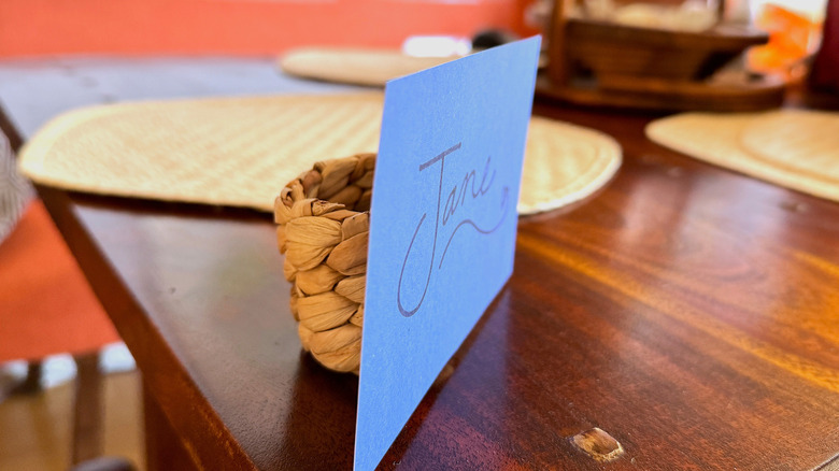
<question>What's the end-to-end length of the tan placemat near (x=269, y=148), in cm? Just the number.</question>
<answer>40.0</answer>
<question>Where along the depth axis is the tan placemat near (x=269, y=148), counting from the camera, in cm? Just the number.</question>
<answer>66.5</answer>
